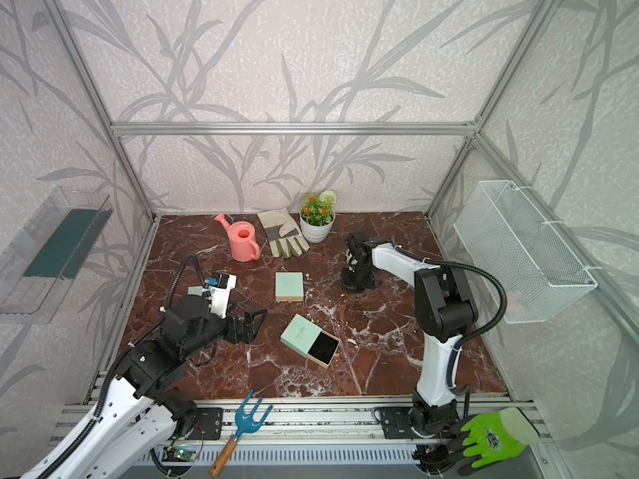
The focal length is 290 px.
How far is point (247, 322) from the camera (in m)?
0.608
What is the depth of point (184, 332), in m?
0.512
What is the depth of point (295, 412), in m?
0.783
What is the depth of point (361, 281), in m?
0.869
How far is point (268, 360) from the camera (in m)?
0.858
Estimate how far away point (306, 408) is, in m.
0.783
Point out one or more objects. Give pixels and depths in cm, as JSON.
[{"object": "mint jewelry box", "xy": [289, 287], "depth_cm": 97.6}, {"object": "mint drawer jewelry box", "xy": [319, 347], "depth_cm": 84.1}, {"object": "grey work gloves", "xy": [286, 240], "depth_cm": 113.2}, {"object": "potted plant white pot", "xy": [317, 214], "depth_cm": 102.3}, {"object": "pink watering can", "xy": [244, 247], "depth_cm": 102.3}]
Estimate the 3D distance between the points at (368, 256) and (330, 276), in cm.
29.6
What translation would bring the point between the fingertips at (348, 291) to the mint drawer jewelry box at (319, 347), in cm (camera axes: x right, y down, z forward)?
-11.7, 13.1, -15.2
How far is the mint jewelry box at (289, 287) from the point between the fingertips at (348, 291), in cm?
20.0
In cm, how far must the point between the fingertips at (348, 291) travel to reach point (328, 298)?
6.9
